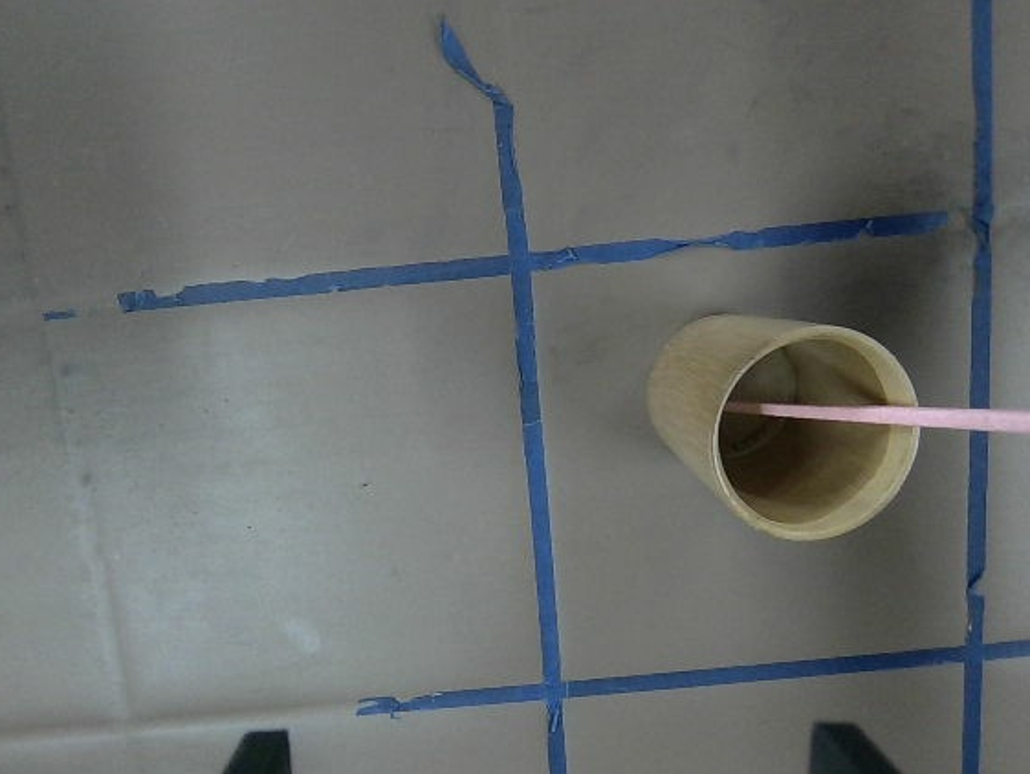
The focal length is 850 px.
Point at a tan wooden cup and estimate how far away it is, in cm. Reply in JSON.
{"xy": [801, 479], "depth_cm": 38.4}
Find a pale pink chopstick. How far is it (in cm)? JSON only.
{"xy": [891, 415], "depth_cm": 32.7}
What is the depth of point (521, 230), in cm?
43.3
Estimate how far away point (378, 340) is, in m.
0.443
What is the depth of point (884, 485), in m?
0.330
